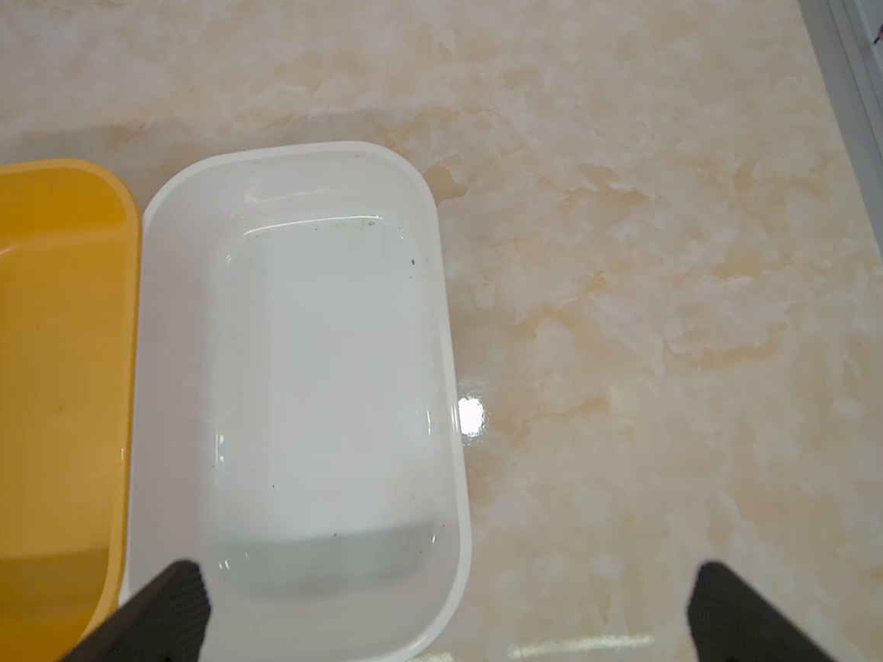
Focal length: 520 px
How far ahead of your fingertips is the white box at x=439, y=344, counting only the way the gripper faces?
Roughly 6.6 inches.

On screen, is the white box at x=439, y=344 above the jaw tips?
Yes.

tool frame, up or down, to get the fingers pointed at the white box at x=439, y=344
Down.

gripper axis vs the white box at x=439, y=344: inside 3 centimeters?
no

